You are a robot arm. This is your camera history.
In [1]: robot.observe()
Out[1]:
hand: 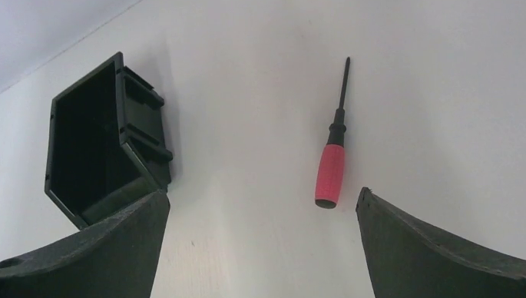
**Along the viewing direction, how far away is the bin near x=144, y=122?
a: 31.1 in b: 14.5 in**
b

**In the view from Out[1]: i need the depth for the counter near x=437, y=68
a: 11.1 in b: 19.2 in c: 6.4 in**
a

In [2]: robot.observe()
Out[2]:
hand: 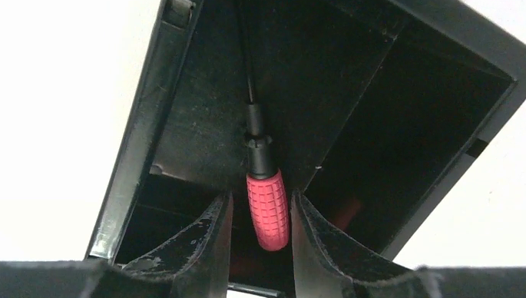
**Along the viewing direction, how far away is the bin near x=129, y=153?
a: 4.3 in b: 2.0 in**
a

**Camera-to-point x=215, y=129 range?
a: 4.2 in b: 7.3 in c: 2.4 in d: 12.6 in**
b

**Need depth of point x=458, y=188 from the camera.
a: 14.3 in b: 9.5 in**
b

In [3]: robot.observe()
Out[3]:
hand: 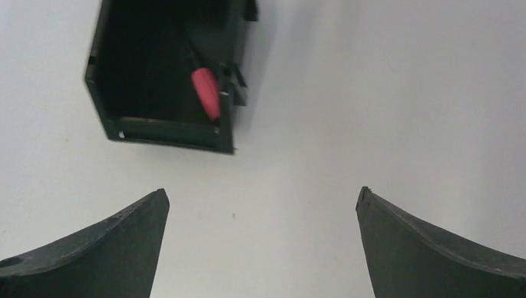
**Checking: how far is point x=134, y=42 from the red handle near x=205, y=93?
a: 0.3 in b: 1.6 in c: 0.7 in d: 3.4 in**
d

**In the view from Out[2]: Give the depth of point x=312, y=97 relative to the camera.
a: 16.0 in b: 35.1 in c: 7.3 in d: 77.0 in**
c

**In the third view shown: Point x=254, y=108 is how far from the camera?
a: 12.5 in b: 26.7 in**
a

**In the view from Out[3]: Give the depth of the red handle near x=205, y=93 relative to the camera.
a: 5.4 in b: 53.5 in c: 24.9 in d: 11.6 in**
d

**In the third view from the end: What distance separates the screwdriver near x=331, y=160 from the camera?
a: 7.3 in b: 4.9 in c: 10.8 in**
c

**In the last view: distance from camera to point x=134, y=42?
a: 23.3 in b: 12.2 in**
b

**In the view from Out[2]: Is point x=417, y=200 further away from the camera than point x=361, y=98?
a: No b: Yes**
a

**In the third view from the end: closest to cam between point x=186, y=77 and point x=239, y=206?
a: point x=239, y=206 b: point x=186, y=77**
a

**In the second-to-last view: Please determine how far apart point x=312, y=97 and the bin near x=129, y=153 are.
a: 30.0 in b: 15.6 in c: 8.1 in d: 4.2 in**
d

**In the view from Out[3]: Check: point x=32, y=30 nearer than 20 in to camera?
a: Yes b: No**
a

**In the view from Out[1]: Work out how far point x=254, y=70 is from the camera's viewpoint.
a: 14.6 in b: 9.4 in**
a

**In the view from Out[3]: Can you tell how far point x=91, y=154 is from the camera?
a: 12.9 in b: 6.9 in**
a

